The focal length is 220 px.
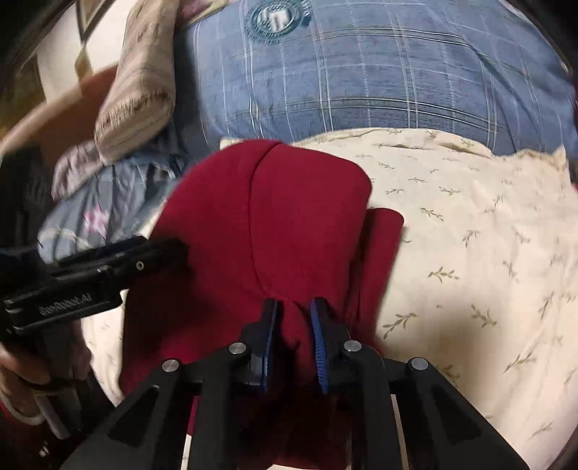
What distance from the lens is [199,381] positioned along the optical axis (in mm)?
62

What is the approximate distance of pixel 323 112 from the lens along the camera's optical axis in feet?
1.18

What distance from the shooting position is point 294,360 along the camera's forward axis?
0.319 ft

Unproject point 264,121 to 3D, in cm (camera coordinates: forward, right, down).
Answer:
(40.2, -5.6, -25.4)

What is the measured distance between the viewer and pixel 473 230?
157mm

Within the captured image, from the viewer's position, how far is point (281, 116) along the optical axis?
0.39 m

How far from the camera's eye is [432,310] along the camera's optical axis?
127mm

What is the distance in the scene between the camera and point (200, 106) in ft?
1.41

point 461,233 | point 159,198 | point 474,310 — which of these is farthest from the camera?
point 159,198

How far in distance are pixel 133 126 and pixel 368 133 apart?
49.1 cm

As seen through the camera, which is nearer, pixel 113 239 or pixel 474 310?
pixel 474 310

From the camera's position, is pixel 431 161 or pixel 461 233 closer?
pixel 461 233

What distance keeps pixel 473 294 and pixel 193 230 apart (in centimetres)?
21.2

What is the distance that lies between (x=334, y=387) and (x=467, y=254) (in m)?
0.16

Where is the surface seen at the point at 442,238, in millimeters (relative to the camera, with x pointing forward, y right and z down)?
(164, 133, -7)

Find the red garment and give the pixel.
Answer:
(259, 224)

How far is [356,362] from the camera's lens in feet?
0.23

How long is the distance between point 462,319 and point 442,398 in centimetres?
9.4
